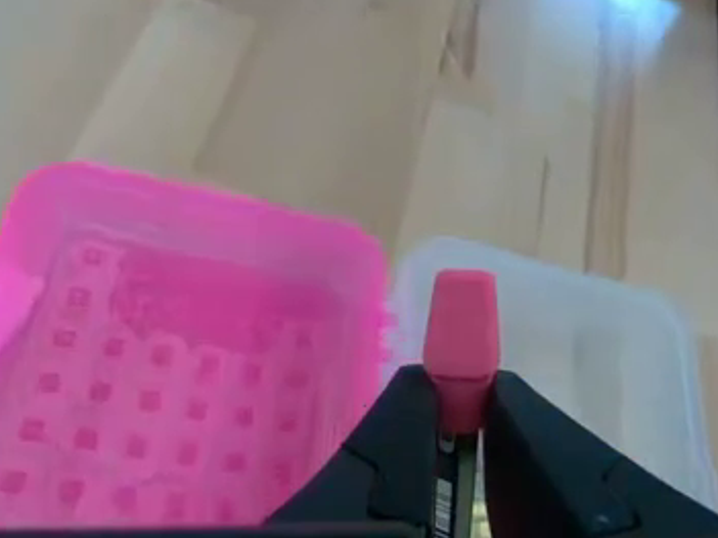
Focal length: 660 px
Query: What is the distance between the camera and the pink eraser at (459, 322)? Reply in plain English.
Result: I'd estimate 102 millimetres.
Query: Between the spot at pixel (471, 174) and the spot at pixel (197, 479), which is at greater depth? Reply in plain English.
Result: The spot at pixel (471, 174) is farther.
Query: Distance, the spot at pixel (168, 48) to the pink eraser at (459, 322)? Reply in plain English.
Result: They're about 268 millimetres apart.
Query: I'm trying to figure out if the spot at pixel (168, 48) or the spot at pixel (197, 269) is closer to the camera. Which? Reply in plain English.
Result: I'd say the spot at pixel (197, 269).
